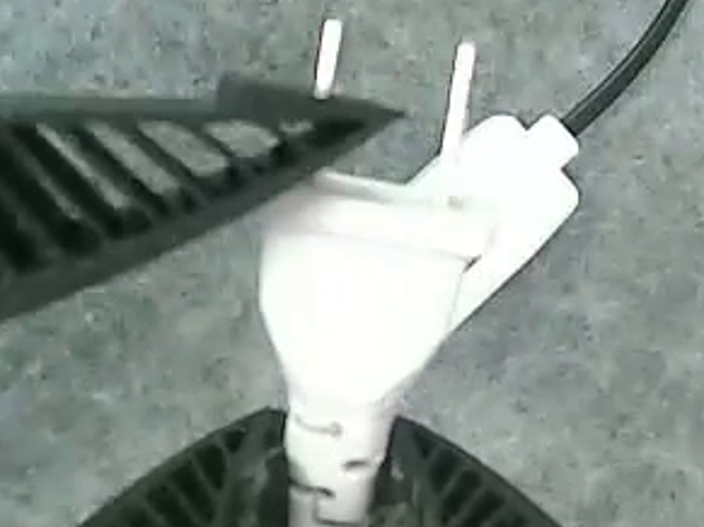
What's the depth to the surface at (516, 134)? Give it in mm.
242 mm
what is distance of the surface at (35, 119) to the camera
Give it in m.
0.086 m
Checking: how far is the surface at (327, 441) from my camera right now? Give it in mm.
116 mm
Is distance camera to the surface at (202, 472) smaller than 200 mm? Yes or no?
yes
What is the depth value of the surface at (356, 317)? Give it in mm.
102 mm
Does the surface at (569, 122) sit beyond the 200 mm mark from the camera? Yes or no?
yes
